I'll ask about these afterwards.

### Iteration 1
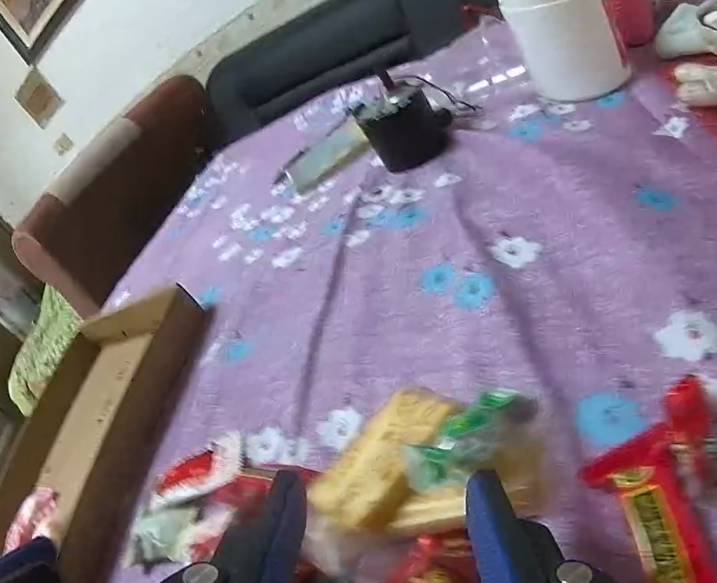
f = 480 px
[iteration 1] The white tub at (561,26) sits two hundred eighty-nine millimetres from the camera.
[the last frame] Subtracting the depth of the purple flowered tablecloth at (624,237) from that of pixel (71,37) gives one thousand five hundred forty-eight millimetres.

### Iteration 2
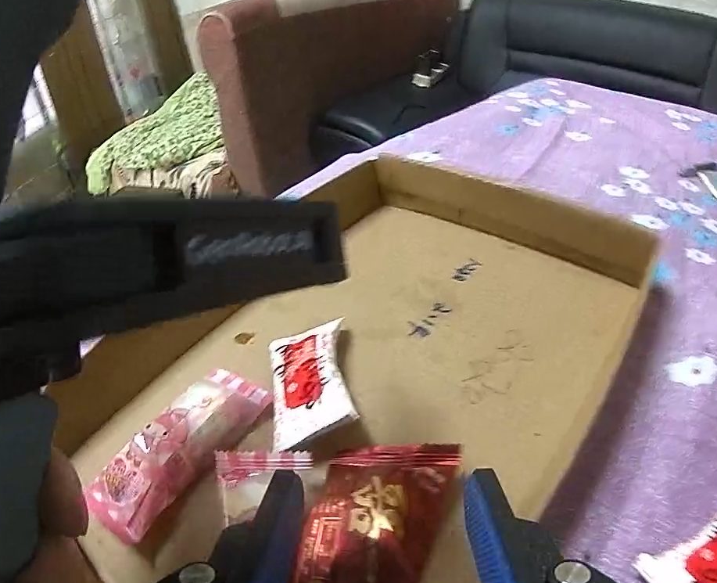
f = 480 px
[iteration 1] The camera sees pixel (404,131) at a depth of three hundred sixty-one millimetres.
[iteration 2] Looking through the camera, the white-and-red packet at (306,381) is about two hundred five millimetres away.
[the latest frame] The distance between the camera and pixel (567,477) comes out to one hundred sixty-seven millimetres.
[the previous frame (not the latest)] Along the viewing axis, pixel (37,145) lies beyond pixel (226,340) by one thousand nine hundred seventy-four millimetres.
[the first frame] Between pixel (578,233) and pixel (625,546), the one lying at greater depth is pixel (578,233).
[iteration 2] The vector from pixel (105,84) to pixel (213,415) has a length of three thousand one hundred sixty-two millimetres.
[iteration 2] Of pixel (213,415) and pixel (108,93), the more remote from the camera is pixel (108,93).
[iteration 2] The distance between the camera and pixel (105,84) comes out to two thousand five hundred sixty-five millimetres.
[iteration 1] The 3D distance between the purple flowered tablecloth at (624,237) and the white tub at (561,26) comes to one hundred eighty-six millimetres.
